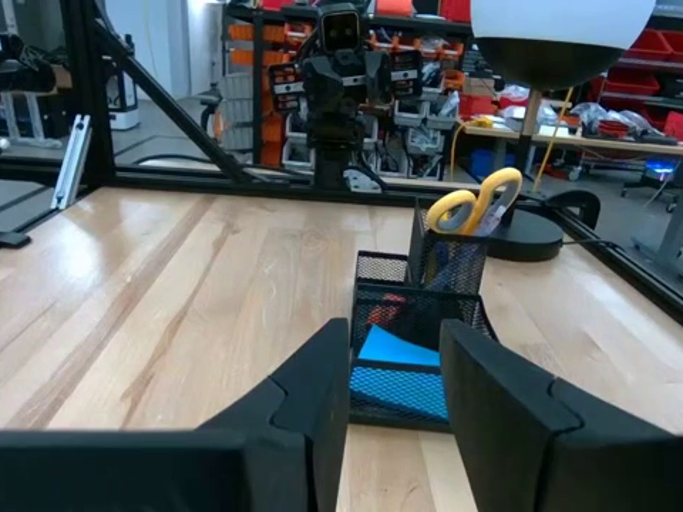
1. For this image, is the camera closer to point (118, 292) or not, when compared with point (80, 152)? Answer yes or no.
yes
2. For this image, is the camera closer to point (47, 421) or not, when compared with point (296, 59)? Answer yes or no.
yes
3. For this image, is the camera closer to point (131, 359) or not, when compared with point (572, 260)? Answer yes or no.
yes
